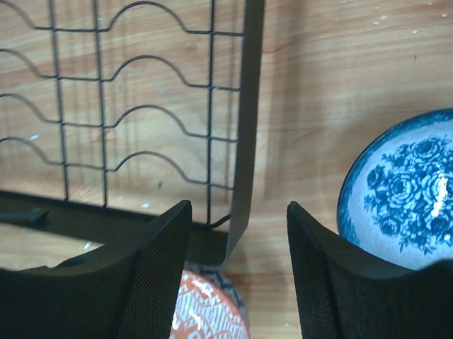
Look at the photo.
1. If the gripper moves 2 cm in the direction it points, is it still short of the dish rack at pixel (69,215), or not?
yes
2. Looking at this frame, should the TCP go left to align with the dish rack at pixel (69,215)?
yes
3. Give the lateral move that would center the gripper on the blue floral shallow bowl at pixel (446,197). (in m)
It comes to 0.14 m to the right.
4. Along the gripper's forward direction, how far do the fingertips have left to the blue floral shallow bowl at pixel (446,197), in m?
0.04 m or so.
